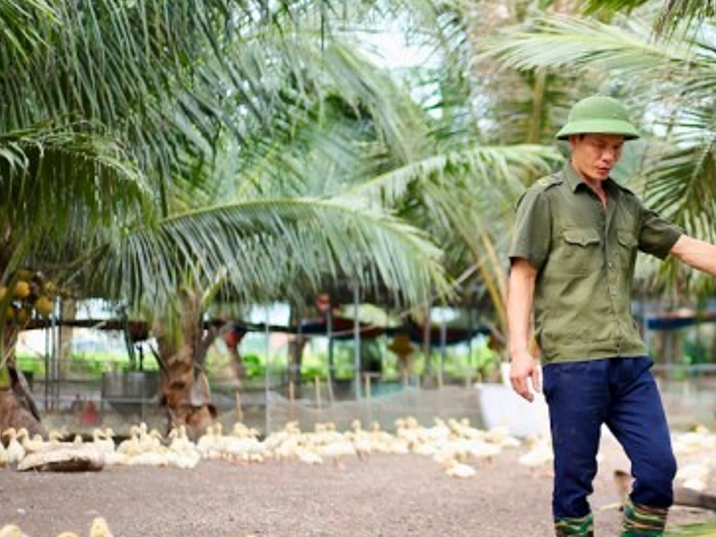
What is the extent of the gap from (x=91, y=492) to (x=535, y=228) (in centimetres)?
582

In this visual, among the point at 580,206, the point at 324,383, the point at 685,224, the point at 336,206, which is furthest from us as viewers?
the point at 324,383

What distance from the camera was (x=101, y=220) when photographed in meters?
10.7

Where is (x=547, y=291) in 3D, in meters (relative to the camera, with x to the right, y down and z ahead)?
(0.76, 0.09, 6.28)

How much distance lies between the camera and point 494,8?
20.1 metres

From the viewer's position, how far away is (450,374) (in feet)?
91.5

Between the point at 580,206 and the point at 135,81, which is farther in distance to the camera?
the point at 135,81

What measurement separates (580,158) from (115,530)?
12.8 feet

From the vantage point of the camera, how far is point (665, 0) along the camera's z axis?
682 centimetres

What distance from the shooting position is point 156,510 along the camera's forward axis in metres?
10.1

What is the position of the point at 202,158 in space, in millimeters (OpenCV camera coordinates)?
(-1240, -876, 12745)

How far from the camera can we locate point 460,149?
19.6 metres

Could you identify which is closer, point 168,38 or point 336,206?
point 168,38

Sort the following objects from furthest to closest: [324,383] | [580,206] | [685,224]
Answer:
[324,383], [685,224], [580,206]

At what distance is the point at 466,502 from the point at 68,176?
13.0 feet

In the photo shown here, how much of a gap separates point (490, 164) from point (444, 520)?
747 centimetres

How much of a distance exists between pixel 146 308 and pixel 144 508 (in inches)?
220

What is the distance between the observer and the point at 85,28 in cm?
1037

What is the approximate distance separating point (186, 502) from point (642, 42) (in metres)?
4.40

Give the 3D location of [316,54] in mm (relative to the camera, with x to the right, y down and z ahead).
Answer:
(-417, -2167, 16026)

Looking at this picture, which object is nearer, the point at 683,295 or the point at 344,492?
the point at 344,492

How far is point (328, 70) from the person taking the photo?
654 inches

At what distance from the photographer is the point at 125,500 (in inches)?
425
